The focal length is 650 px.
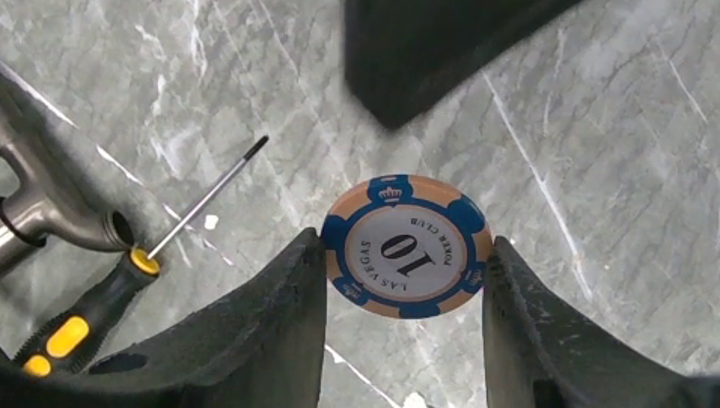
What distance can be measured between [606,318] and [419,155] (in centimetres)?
11.2

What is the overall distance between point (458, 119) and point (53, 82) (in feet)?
0.602

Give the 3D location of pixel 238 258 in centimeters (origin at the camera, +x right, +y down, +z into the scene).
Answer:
(-5.4, 2.4, 30.6)

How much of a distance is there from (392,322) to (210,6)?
0.536ft

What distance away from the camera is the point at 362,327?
302mm

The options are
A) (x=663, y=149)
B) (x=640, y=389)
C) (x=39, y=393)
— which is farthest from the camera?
(x=663, y=149)

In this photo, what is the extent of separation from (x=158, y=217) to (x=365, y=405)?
12.8cm

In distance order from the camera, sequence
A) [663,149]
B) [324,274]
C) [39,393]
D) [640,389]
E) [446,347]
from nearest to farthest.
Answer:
[39,393] < [640,389] < [324,274] < [663,149] < [446,347]

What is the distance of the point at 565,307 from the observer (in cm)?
9.9

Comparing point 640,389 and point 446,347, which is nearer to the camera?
point 640,389

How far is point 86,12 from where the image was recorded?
0.302m

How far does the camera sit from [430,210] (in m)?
0.140

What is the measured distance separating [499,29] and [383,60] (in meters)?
0.020

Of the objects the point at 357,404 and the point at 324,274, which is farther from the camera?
the point at 357,404

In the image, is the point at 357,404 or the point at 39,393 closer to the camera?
the point at 39,393

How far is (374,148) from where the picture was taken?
291 millimetres

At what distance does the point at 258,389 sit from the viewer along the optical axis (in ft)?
0.284

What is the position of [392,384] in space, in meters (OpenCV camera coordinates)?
(0.016, 0.083, 0.303)

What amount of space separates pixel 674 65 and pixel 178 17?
22.1cm

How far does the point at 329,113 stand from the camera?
0.292 meters

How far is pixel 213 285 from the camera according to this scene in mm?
309

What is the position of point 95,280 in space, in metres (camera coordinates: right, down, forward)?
(-0.120, 0.035, 0.316)

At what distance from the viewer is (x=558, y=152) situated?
0.280 meters
